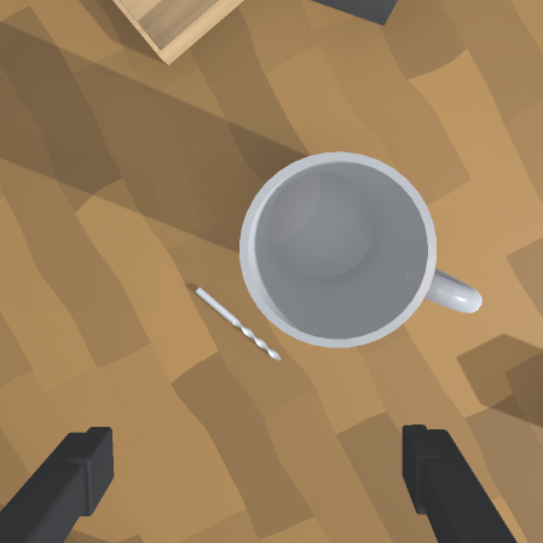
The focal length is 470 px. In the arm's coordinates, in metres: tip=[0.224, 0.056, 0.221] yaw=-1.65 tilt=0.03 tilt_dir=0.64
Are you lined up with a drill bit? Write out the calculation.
Drill bit: pixel (235, 322)
Going straight down, the gripper lands at: (278, 312)
Gap right in the picture: about -0.026 m
Gap up in the picture: about -0.005 m
Picture right, in the arm's axes = (cos(yaw), sin(yaw)) = (cos(-1.65), sin(-1.65)) = (-0.079, -0.997)
Picture up, in the arm's axes = (-sin(yaw), cos(yaw)) = (0.997, -0.079)
Move = gap right * picture right + gap up * picture up = -0.026 * (-0.079, -0.997) + (-0.005) * (0.997, -0.079) = (-0.003, 0.026) m
Goal = tip + move = (0.224, 0.056) + (-0.003, 0.026) = (0.221, 0.082) m
Length of the move = sqrt((-0.003)^2 + 0.026^2) = 0.026 m
Lined up (within 0.02 m)? 0.026 >= 0.02, so no
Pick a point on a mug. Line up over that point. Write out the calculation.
Mug: pixel (344, 252)
Going straight down, the gripper lands at: (278, 312)
Gap right in the picture: about 0.037 m
Gap up in the picture: about 0.036 m
Picture right, in the arm's axes = (cos(yaw), sin(yaw)) = (cos(-1.65), sin(-1.65)) = (-0.079, -0.997)
Picture up, in the arm's axes = (-sin(yaw), cos(yaw)) = (0.997, -0.079)
Move = gap right * picture right + gap up * picture up = 0.037 * (-0.079, -0.997) + 0.036 * (0.997, -0.079) = (0.033, -0.040) m
Goal = tip + move = (0.224, 0.056) + (0.033, -0.040) = (0.257, 0.016) m
Length of the move = sqrt(0.033^2 + (-0.040)^2) = 0.052 m
Lined up before the move (within 0.02 m)? 0.052 >= 0.02, so no
